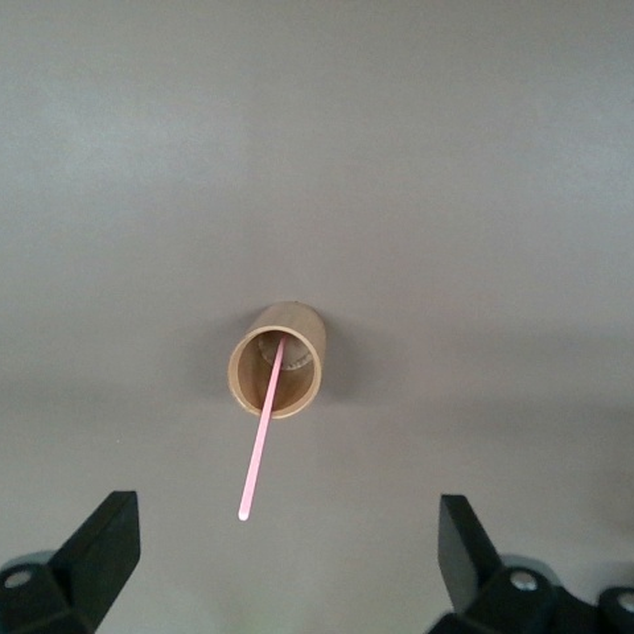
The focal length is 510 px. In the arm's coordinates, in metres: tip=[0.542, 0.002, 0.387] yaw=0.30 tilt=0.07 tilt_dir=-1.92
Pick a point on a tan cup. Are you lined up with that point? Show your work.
Tan cup: at (250, 366)
Going straight down, the gripper lands at: (330, 311)
Gap right in the image ≈ -0.074 m
Gap up in the image ≈ -0.040 m
Image right, in the arm's axes = (cos(yaw), sin(yaw)) = (cos(0.30), sin(0.30)) = (0.955, 0.296)
Image up, in the arm's axes = (-sin(yaw), cos(yaw)) = (-0.296, 0.955)
Move = gap right * image right + gap up * image up = -0.074 * (0.955, 0.296) + (-0.040) * (-0.296, 0.955) = (-0.059, -0.060) m
New position = tip + move = (0.542, 0.002) + (-0.059, -0.060) = (0.483, -0.058) m
Distance to move = sqrt((-0.059)^2 + (-0.060)^2) = 0.084 m
Lined up (within 0.02 m)? 0.084 >= 0.02, so no
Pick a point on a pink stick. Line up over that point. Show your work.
Pink stick: at (279, 353)
Going straight down, the gripper lands at: (330, 311)
Gap right in the image ≈ -0.047 m
Gap up in the image ≈ -0.029 m
Image right, in the arm's axes = (cos(yaw), sin(yaw)) = (cos(0.30), sin(0.30)) = (0.955, 0.296)
Image up, in the arm's axes = (-sin(yaw), cos(yaw)) = (-0.296, 0.955)
Move = gap right * image right + gap up * image up = -0.047 * (0.955, 0.296) + (-0.029) * (-0.296, 0.955) = (-0.036, -0.042) m
New position = tip + move = (0.542, 0.002) + (-0.036, -0.042) = (0.506, -0.040) m
Distance to move = sqrt((-0.036)^2 + (-0.042)^2) = 0.055 m
Lined up before moving (within 0.02 m)? 0.055 >= 0.02, so no
